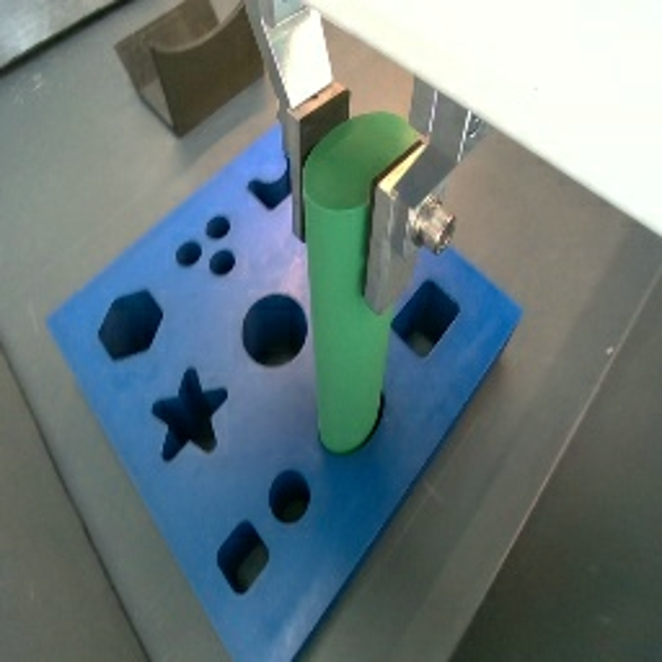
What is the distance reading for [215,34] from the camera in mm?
398

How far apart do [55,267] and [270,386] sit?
0.795ft

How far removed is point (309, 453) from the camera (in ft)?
0.757

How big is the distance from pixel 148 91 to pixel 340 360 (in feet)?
1.322

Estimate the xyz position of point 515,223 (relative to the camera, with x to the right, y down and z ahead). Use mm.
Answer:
(172, -74, 360)

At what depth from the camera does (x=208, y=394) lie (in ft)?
0.825

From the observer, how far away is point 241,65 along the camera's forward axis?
1.428 ft

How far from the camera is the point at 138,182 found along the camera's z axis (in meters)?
0.398

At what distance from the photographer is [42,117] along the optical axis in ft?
1.454

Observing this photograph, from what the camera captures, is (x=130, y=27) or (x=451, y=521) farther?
(x=130, y=27)

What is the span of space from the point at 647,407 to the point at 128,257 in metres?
0.344

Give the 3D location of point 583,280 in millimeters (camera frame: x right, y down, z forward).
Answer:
(216, -33, 333)

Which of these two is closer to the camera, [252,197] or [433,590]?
[433,590]

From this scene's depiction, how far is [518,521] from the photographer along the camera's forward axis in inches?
10.18

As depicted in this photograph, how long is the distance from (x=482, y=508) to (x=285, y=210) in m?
0.208

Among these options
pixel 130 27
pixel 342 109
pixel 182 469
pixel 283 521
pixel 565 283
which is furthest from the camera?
pixel 130 27

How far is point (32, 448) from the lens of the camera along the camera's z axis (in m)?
0.275

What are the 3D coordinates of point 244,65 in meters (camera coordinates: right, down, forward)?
(-0.086, -0.219, 0.438)

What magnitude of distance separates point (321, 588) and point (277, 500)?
0.169 ft

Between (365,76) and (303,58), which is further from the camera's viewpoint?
(365,76)

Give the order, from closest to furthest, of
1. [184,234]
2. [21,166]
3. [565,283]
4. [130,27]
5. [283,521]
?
[283,521]
[184,234]
[565,283]
[21,166]
[130,27]

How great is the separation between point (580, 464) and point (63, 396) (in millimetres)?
363

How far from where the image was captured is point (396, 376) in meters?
0.248
